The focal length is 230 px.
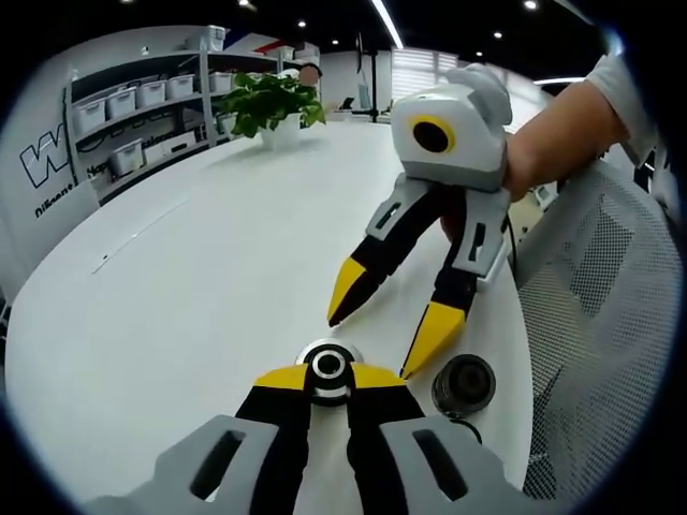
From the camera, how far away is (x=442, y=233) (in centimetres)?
27.4

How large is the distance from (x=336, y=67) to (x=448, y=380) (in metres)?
5.48

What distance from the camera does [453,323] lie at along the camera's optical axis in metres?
0.10

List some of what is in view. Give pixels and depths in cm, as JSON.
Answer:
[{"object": "small metal wheel", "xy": [327, 364], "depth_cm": 12.6}]

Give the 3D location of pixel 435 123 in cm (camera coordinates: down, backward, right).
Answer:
(-7.7, -10.2, 5.4)

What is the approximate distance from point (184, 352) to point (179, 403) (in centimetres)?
4.6

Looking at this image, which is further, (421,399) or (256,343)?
(256,343)

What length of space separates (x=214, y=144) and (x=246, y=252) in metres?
2.45

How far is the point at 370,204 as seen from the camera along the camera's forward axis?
33.5cm

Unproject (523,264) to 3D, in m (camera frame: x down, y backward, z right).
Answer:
(0.003, -0.216, 0.230)

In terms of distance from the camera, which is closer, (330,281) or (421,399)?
(421,399)

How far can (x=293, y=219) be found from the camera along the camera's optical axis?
0.988 feet

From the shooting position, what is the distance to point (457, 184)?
0.13 m

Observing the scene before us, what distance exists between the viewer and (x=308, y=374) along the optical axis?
0.342 ft

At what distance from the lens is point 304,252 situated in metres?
0.24

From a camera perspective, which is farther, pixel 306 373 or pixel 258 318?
pixel 258 318

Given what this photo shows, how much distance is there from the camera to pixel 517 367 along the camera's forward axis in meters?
0.13

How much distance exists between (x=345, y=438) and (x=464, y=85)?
0.23 metres
